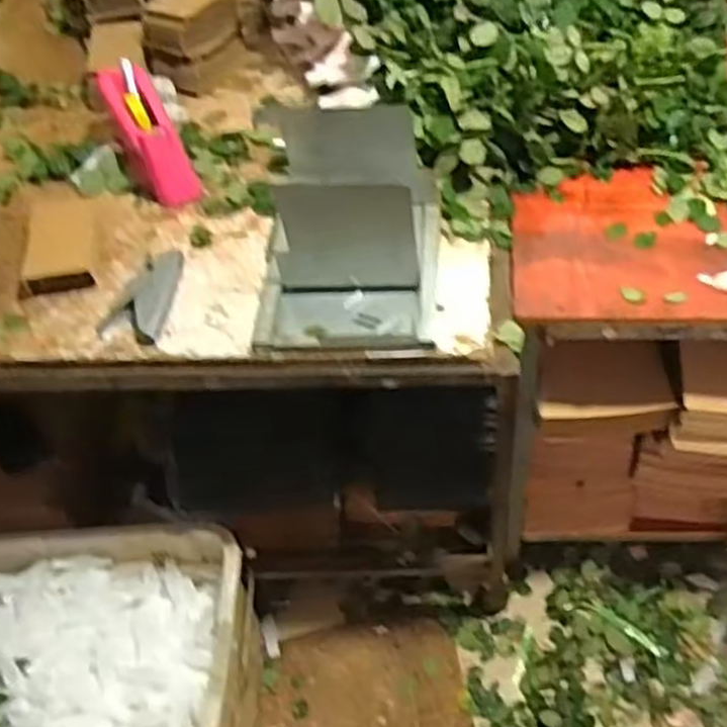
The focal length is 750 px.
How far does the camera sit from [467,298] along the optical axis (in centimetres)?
97.9

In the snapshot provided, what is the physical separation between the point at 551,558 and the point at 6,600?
993 millimetres

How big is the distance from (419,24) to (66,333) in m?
0.676

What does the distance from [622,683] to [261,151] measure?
1.172m

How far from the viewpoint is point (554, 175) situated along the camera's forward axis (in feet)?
3.703

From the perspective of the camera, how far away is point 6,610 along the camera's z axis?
1254mm

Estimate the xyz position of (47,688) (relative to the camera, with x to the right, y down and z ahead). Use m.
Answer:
(-0.451, 0.483, 1.166)

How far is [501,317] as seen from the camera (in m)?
0.959

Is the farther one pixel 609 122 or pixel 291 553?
pixel 291 553

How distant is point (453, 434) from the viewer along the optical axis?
1381mm

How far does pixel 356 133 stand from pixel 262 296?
25.1 cm

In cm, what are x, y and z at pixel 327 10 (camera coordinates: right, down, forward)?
(-4.0, -53.0, 122.8)

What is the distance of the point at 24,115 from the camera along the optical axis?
133.8 centimetres

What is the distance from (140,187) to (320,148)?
0.924ft

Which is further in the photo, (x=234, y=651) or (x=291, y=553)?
(x=291, y=553)

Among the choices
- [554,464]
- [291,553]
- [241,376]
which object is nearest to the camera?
[241,376]

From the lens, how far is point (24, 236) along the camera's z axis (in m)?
1.139

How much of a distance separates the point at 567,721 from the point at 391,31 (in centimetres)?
123.2

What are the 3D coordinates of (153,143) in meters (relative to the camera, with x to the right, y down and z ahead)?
(-0.271, -0.293, 1.131)

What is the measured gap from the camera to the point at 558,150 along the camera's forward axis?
1127 mm

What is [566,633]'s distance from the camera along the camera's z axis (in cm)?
143.2

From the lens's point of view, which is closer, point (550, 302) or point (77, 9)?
point (550, 302)

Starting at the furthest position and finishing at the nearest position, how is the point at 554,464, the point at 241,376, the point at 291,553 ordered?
the point at 291,553, the point at 554,464, the point at 241,376
